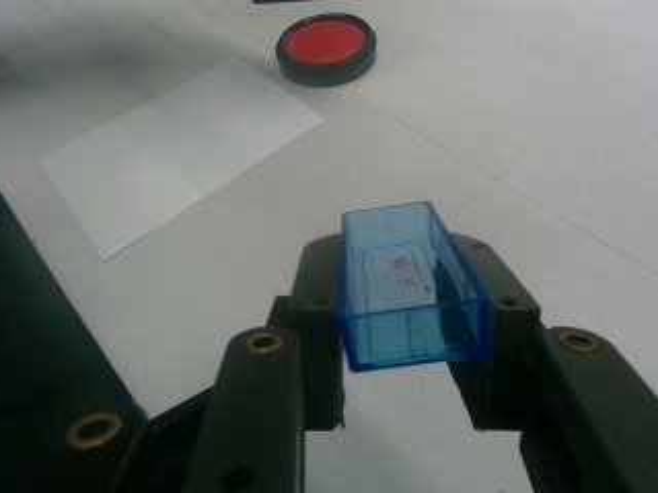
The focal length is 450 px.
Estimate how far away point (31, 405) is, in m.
0.199
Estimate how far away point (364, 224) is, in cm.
13.1
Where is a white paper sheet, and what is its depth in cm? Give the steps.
Pixel: (161, 157)
Opposite edges: (73, 209), (272, 82)
Size in pixels = √((272 - 73)² + (209 - 82)²) = 236 px
Physical size ≈ 14.6 cm
Distance = focal length · physical size / size in pixels = 450 · 14.6 / 236 = 27.8 cm
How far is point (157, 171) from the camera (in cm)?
26.3
